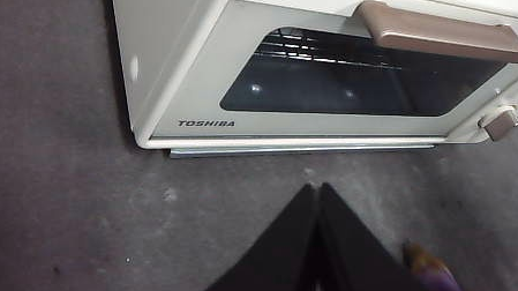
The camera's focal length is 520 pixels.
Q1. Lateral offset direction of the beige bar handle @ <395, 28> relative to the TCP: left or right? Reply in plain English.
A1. Relative to the end effector, the beige bar handle @ <395, 28> falls on the right.

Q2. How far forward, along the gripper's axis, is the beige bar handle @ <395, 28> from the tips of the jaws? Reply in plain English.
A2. The fingertips would come level with the beige bar handle @ <395, 28> after a forward move of 16.8 cm.

